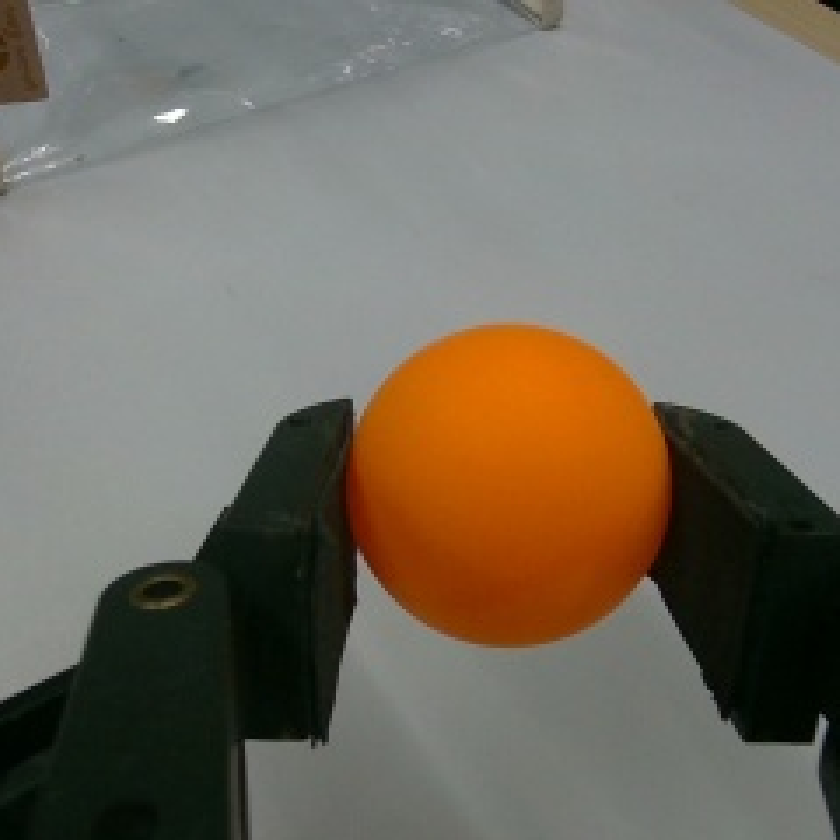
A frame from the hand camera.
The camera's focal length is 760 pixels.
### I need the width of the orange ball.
Approx. 1.4 inches

